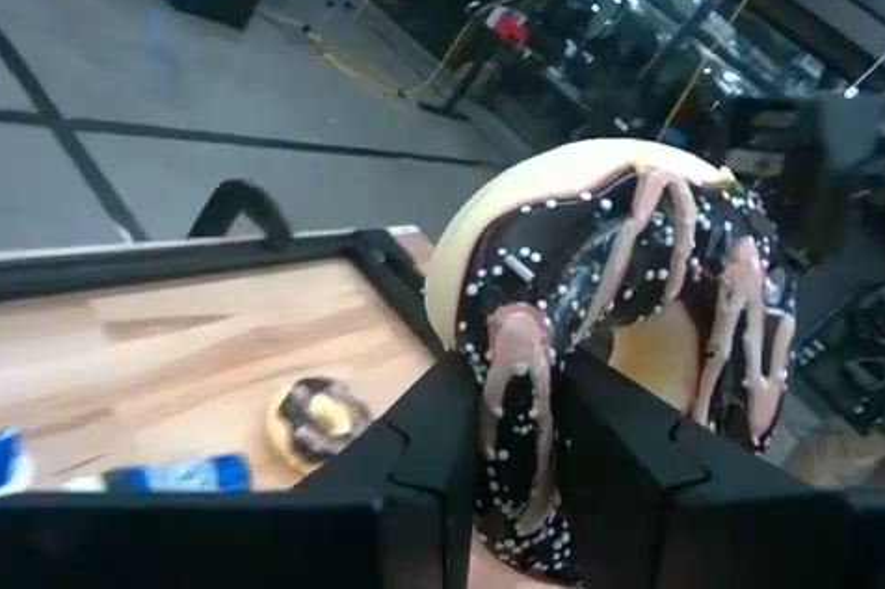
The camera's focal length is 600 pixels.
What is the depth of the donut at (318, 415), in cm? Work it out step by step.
Real size ≈ 7.4 cm
Edges: (277, 454), (345, 387)
Size in pixels = sqrt((345 - 277)^2 + (454 - 387)^2) = 95 px
Distance = focal length * real size / size in pixels = 600 * 7.4 / 95 = 46.7 cm
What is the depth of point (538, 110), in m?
4.922
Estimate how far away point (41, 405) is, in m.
0.353
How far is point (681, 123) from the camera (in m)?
4.357
